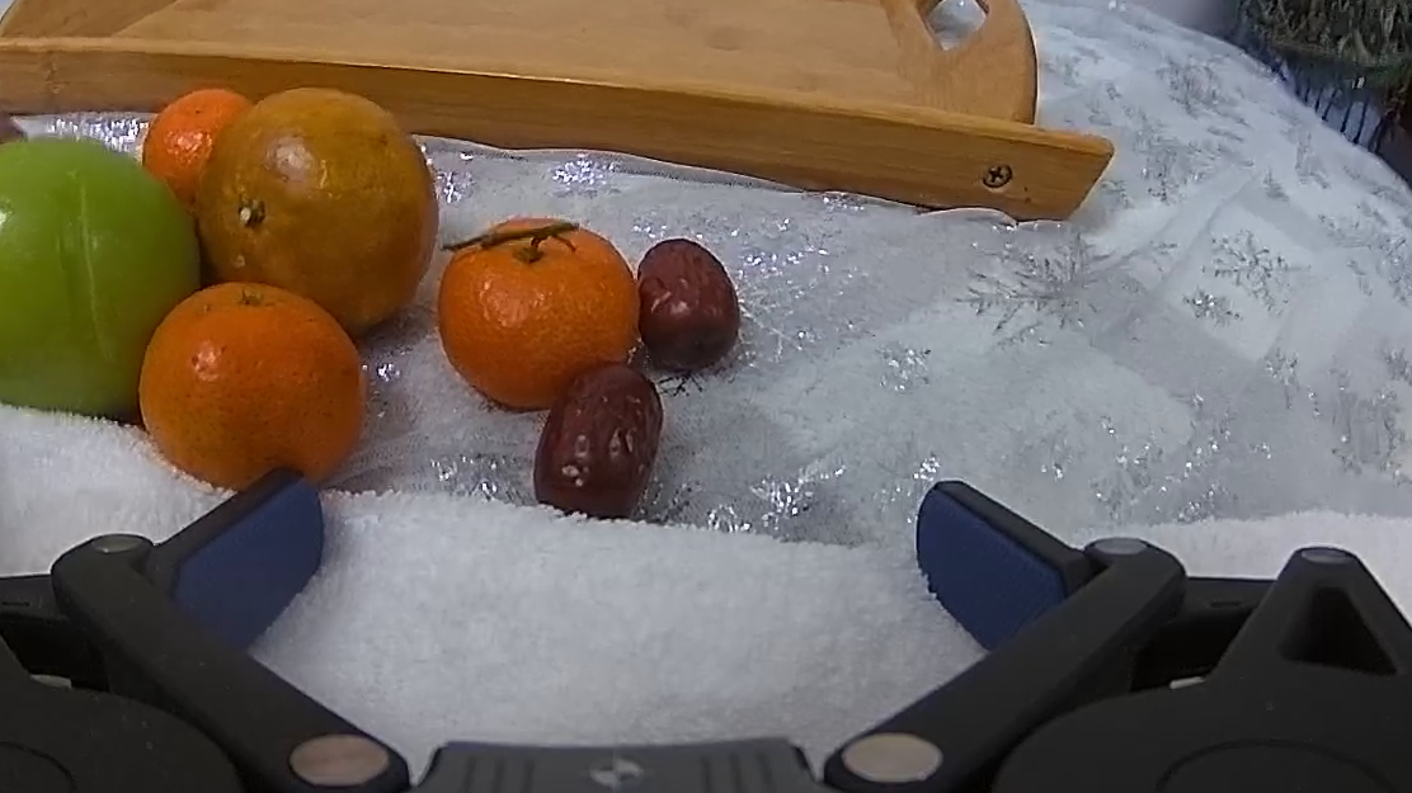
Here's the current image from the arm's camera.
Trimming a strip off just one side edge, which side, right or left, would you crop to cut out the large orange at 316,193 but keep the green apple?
Right.

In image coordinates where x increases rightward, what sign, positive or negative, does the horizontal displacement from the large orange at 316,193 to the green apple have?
Negative.

